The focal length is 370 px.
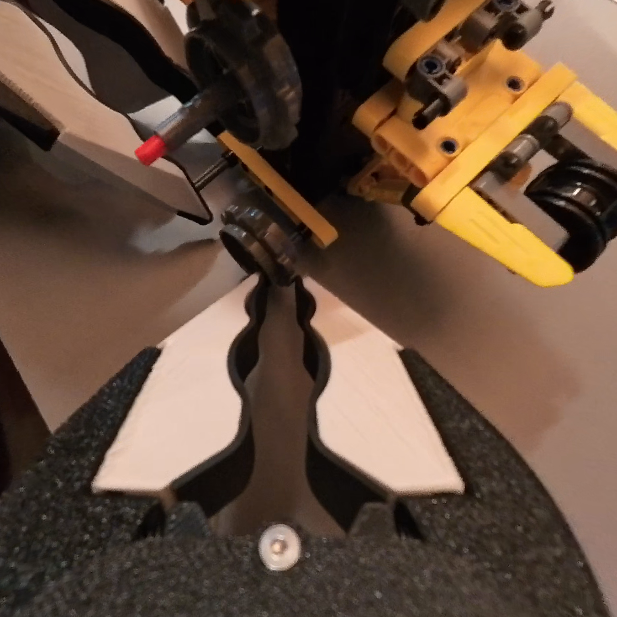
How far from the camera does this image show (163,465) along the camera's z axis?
0.065 meters

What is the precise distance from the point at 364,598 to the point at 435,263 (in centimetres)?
15.7

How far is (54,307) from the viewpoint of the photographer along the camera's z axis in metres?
0.166

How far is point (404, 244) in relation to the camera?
7.25 inches

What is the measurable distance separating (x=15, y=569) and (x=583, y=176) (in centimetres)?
15.7

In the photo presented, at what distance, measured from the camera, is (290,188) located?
0.517ft

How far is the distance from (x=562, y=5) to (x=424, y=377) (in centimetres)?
26.1

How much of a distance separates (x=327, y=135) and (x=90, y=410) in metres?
0.110

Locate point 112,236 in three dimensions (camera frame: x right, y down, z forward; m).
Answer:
(-0.097, -0.036, 0.176)

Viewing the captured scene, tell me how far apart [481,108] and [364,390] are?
9.2 centimetres

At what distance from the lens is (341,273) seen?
179 millimetres

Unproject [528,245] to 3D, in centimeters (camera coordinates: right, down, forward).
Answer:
(6.0, -1.7, 10.5)

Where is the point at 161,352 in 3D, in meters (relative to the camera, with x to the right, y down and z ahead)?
(-0.038, 0.011, 0.092)

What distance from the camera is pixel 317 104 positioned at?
0.115m

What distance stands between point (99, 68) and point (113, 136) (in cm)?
6.3

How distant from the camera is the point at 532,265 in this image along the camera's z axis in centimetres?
10.5

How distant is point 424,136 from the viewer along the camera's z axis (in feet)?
0.366

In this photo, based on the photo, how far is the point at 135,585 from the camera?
0.046m
